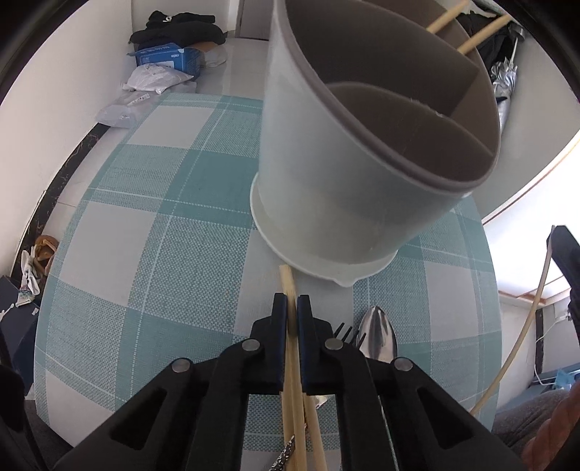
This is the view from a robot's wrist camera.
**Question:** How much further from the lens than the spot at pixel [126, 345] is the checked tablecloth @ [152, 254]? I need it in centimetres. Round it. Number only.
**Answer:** 3

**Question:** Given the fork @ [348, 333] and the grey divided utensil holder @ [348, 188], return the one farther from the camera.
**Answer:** fork

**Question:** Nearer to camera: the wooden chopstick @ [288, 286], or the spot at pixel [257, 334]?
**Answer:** spot at pixel [257, 334]

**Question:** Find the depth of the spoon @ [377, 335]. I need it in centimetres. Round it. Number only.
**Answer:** 13

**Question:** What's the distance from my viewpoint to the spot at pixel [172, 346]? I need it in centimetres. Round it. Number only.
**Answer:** 11

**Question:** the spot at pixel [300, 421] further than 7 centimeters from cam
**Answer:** yes

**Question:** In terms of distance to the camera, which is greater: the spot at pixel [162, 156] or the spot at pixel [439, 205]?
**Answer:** spot at pixel [162, 156]

